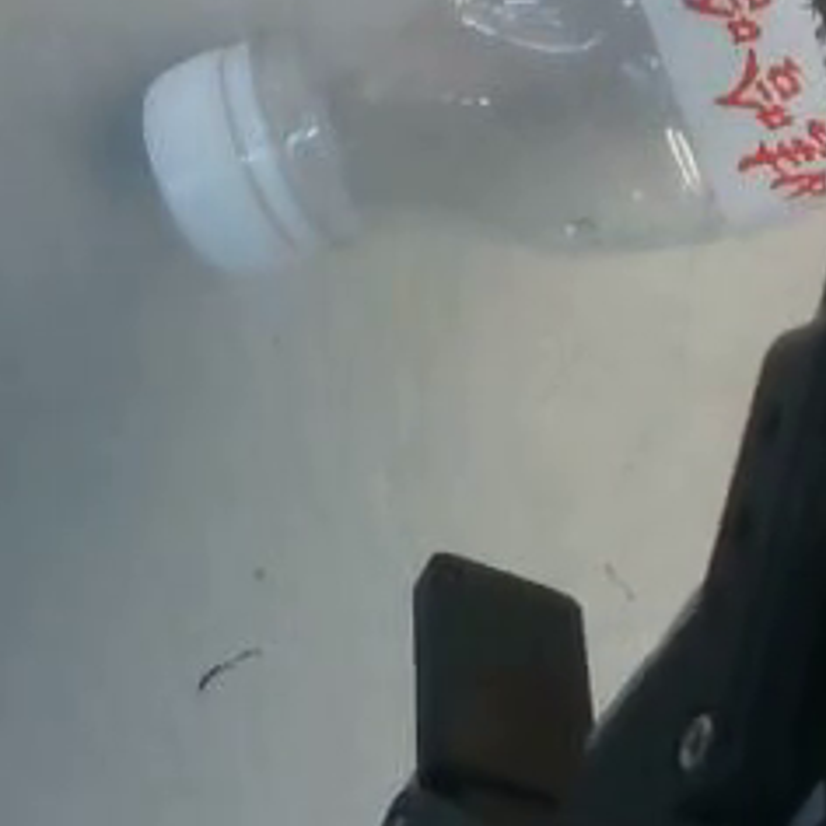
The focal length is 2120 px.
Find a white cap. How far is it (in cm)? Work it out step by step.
Pixel: (215, 152)
Edge pixels: (184, 64), (265, 272)
Size in the image = sqrt((265 - 184)^2 + (272 - 64)^2) = 223 px
Actual size ≈ 3.1 cm
Distance from the camera = focal length * actual size / size in the image = 2120 * 3.1 / 223 = 29.5 cm
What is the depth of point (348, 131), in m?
0.29
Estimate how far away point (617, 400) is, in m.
0.37
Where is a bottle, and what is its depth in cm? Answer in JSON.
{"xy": [572, 54], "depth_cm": 27.0}
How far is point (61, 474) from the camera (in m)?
0.38
